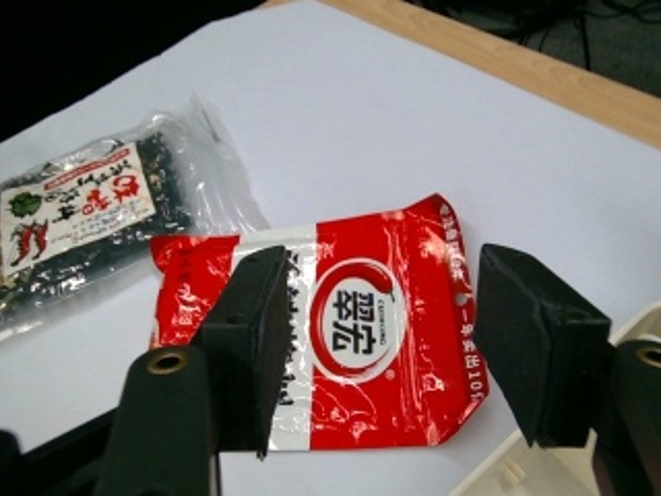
In camera coordinates, the red packet at (362, 319) has a depth of 283 mm.
The camera's distance to pixel (222, 275) comes out to 312 mm.
Along the camera's viewing axis, pixel (44, 428) is 292 mm out.
The depth of pixel (83, 284) exceeds that of pixel (492, 449) by 105 mm.
